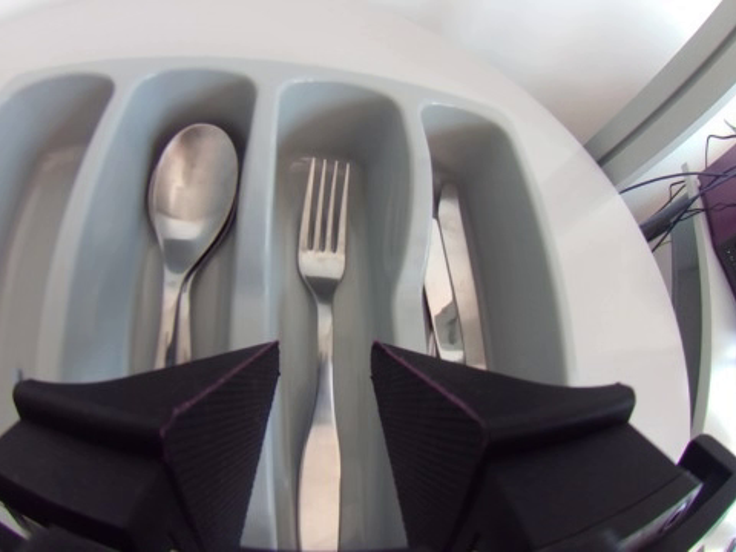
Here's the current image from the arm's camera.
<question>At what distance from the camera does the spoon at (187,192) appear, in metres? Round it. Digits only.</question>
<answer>0.14</answer>
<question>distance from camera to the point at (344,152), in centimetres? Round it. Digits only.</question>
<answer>17</answer>
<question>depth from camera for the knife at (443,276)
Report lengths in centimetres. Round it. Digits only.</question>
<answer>18</answer>
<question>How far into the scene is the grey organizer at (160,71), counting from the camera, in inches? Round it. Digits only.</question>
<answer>4</answer>
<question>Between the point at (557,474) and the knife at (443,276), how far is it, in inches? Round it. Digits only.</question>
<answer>6</answer>
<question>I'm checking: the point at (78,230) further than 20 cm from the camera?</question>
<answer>no</answer>
